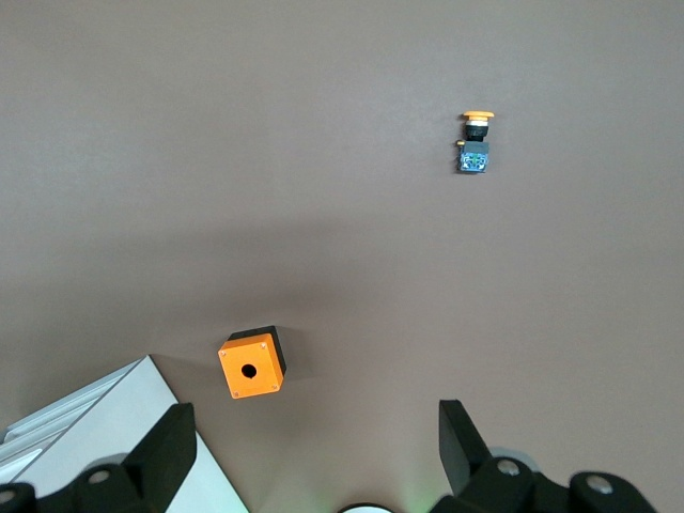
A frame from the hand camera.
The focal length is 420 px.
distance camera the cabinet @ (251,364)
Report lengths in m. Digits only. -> 0.590
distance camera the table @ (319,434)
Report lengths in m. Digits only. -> 0.673
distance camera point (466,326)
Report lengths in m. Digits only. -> 0.622
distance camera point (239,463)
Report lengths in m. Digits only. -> 0.691
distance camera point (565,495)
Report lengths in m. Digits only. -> 0.099
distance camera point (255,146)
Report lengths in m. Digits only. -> 0.576
